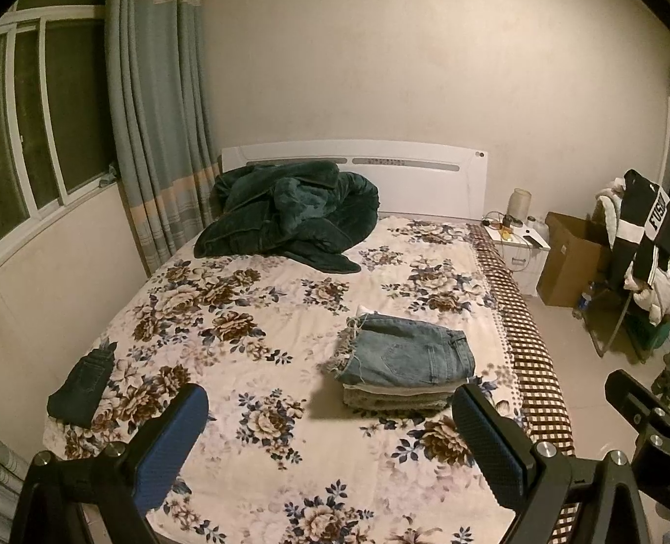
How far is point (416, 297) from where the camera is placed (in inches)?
49.30

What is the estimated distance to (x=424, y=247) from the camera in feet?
5.333

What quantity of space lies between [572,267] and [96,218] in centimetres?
302.9

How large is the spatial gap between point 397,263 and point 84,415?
1.519 m

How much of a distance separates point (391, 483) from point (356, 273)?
94.7 cm

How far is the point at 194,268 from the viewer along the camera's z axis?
1.440 m

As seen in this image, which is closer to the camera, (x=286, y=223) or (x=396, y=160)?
(x=286, y=223)

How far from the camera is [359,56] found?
5.349 ft

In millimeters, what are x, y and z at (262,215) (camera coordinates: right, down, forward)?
(-376, -301, 1525)

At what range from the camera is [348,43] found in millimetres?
1588

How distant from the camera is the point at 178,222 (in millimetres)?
1840

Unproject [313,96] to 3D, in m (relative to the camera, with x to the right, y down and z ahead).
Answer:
(-0.136, -1.226, 1.834)

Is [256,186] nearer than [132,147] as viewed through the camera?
No

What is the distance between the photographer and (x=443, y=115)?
1.743 meters

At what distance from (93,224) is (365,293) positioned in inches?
57.68

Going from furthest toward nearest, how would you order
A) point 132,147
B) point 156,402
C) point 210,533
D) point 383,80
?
point 383,80 → point 132,147 → point 156,402 → point 210,533

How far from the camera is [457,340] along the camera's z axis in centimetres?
77.3

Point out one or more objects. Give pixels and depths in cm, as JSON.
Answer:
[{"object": "bed", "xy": [277, 455], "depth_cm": 68.6}, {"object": "folded jeans", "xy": [407, 352], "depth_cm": 76.2}]
